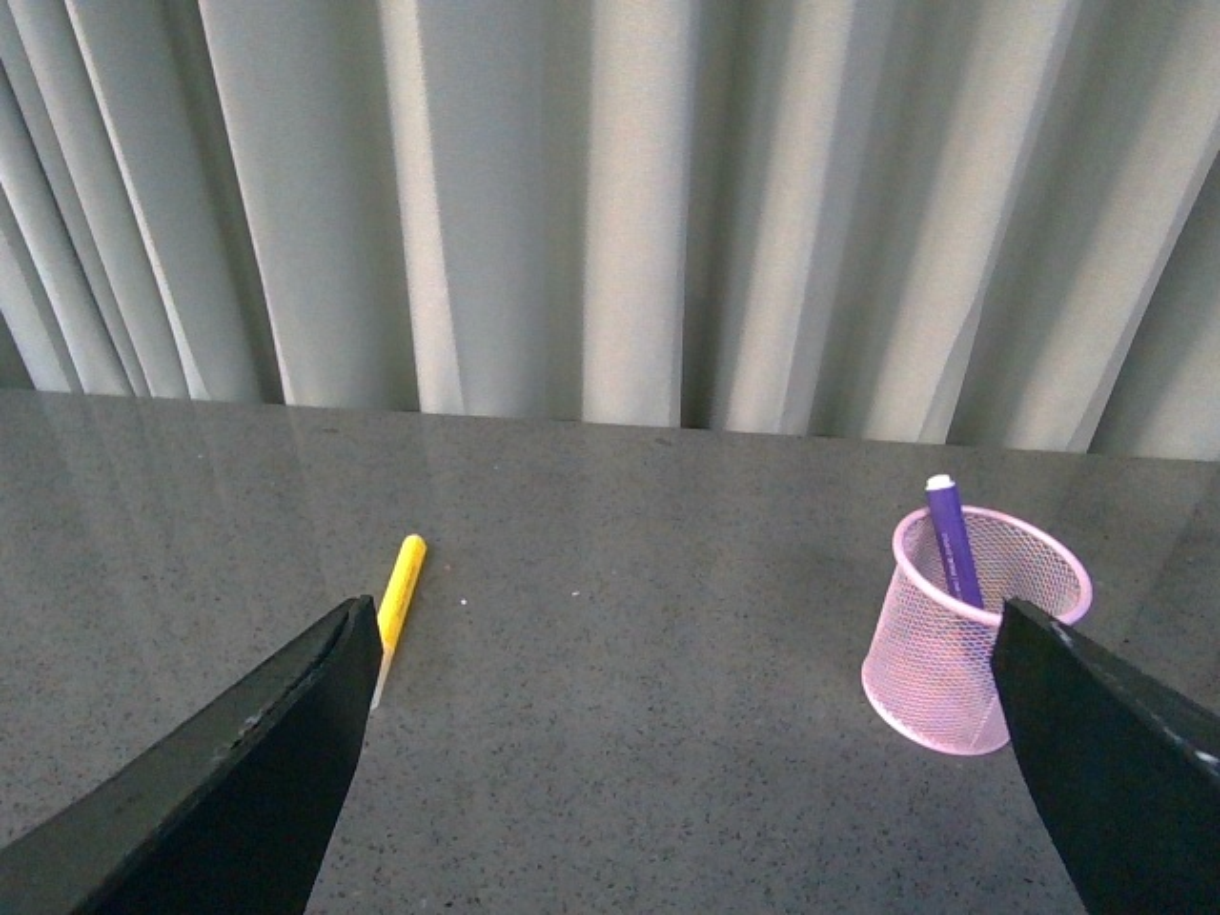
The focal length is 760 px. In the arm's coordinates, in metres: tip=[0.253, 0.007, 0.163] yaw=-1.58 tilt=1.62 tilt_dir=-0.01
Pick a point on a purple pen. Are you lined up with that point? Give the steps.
Purple pen: at (942, 490)
Going straight down, the gripper lands: below the picture
Offset right in the picture ≈ 0.162 m
Offset up in the picture ≈ 0.252 m
Picture right, in the arm's axes = (cos(yaw), sin(yaw)) = (cos(-1.58), sin(-1.58)) = (-0.009, -1.000)
Picture up, in the arm's axes = (-sin(yaw), cos(yaw)) = (1.000, -0.009)
Move = offset right · picture right + offset up · picture up = 0.162 · (-0.009, -1.000) + 0.252 · (1.000, -0.009) = (0.251, -0.164) m
New position = tip + move = (0.253, 0.007) + (0.251, -0.164) = (0.504, -0.157) m
Length of the move = √(0.251² + (-0.164)²) = 0.300 m
Lined up (within 0.02 m)? 0.300 ≥ 0.02, so no
